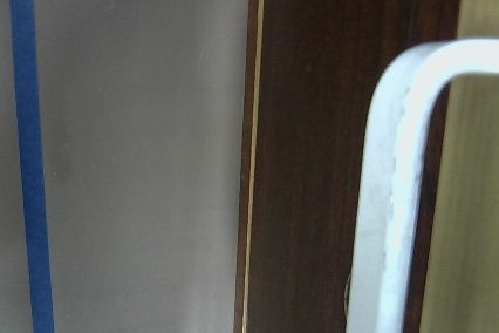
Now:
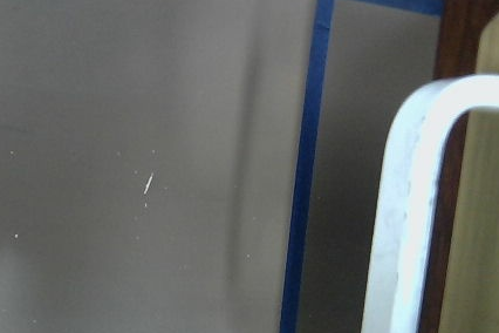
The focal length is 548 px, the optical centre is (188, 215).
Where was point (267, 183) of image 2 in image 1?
out of view
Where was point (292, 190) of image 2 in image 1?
[18, 168]
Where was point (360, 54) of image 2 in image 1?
[79, 0]
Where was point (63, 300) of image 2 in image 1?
out of view
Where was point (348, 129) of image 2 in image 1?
[80, 91]
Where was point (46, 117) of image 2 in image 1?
out of view
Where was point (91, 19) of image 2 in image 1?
out of view
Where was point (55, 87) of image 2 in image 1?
out of view
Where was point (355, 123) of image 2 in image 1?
[88, 84]
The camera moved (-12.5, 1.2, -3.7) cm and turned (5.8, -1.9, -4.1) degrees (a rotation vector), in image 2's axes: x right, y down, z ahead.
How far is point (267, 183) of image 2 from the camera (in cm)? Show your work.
Match in image 1: out of view, so can't triangulate
Estimated depth ≈ 28.9 cm
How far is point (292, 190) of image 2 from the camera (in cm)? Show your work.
Match in image 1: (18, 168)
Lens distortion: small
With the camera's turn undone = (18, 168) rotated by (-5.8, 1.9, 4.1) degrees = (40, 213)
Shift in x = 40 - 292 = -252 px
Pixels from centre = 40 - 188 = -148 px
Depth = (focal length * move right - pixels from centre * move ahead) / shift = (548 * (-12.5) - (-148) * (-3.7)) / (-252) = (-6850 - 547.6) / (-252) = -7397.6 / (-252) = 29.4 cm
